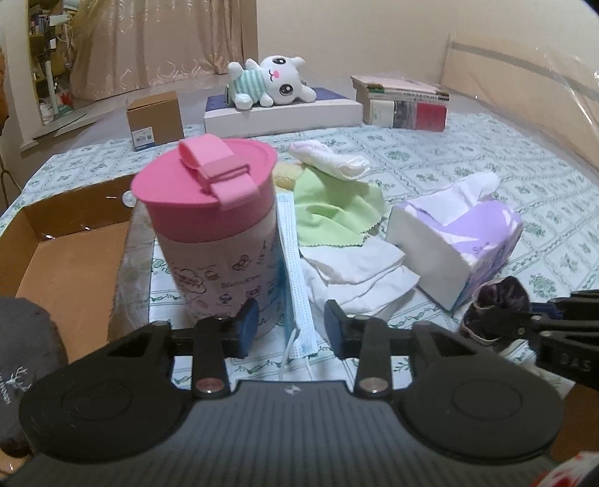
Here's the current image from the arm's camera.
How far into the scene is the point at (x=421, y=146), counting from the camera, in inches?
~20.8 in.
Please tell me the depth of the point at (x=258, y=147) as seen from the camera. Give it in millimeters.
~178 mm.
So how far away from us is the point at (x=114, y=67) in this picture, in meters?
~1.514 m.
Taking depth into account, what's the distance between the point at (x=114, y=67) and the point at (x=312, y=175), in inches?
~86.4 in.
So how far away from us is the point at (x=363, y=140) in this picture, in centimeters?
~54.2 cm.
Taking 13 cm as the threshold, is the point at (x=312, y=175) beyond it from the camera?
Yes.
